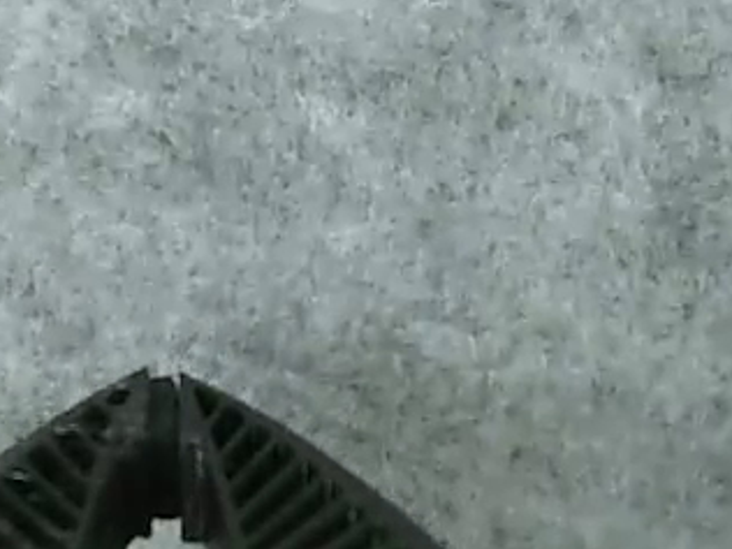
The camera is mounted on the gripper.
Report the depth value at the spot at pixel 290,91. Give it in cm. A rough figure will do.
15cm
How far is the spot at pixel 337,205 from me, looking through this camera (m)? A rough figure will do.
0.15m
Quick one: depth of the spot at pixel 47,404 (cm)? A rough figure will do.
14cm
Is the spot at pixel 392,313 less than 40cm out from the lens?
Yes
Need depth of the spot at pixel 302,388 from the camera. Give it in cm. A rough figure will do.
14cm
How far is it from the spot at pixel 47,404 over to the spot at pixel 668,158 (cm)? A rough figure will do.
9cm
